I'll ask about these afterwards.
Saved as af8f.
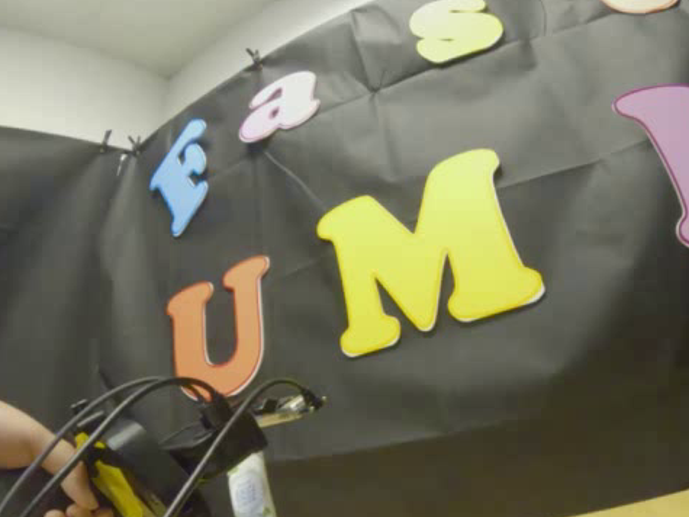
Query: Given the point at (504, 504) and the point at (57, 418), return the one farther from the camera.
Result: The point at (57, 418).
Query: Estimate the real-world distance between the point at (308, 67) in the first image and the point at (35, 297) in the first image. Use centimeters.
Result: 103.8cm.
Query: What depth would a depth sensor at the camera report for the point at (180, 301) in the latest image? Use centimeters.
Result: 112.8cm.
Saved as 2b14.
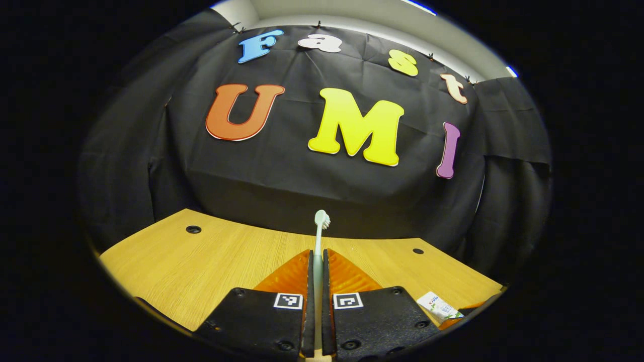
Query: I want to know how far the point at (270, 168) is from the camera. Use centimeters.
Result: 51.9cm.
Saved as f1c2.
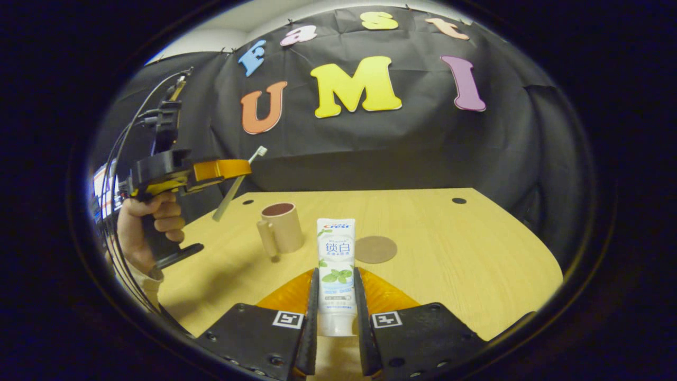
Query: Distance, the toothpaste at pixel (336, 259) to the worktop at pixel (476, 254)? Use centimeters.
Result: 28.8cm.
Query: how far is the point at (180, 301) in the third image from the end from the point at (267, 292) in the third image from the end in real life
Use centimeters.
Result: 31.2cm.
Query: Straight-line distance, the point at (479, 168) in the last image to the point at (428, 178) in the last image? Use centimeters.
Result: 23.2cm.
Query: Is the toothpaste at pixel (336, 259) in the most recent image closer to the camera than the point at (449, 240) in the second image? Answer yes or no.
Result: Yes.
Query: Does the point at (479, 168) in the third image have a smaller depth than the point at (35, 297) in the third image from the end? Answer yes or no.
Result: Yes.
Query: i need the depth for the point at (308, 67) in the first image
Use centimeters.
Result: 115.4cm.
